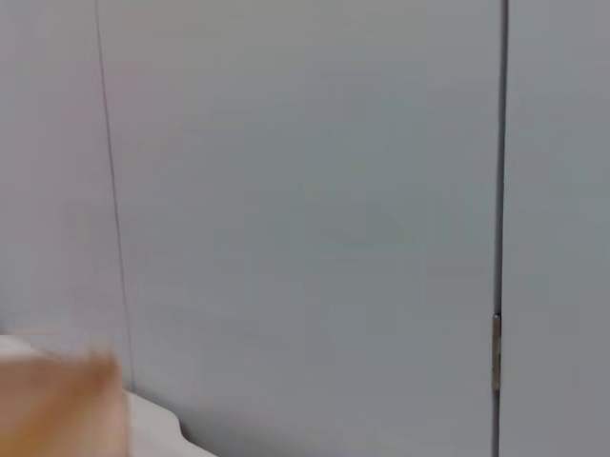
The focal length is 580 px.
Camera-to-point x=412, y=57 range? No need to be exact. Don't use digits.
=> Thirty-two centimetres.
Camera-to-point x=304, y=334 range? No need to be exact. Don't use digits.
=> Forty-three centimetres.
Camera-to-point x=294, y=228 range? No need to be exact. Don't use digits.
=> Forty-one centimetres.
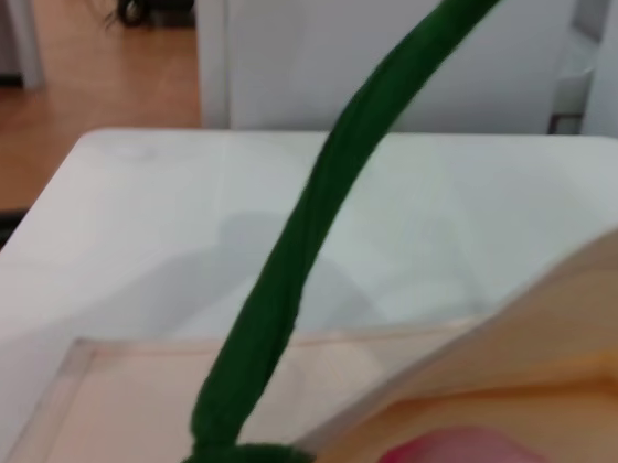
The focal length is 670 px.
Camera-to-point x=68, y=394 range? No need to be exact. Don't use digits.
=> Thirty-seven centimetres.
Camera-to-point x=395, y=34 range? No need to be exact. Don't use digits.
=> Sixty-eight centimetres.
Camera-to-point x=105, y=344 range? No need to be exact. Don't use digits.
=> Forty-one centimetres.
